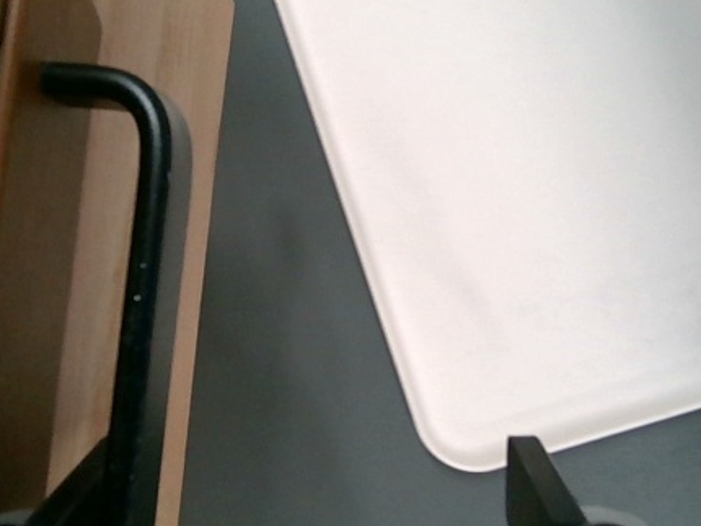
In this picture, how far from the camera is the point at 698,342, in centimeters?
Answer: It's roughly 36.0 cm from the lens.
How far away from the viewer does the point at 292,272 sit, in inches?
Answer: Maybe 16.0 in.
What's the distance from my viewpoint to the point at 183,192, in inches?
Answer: It's roughly 5.4 in from the lens.
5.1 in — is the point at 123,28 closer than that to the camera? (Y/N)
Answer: N
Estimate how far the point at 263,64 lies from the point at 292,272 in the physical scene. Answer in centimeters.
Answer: 14.0 cm or so.
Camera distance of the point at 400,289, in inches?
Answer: Maybe 15.4 in.
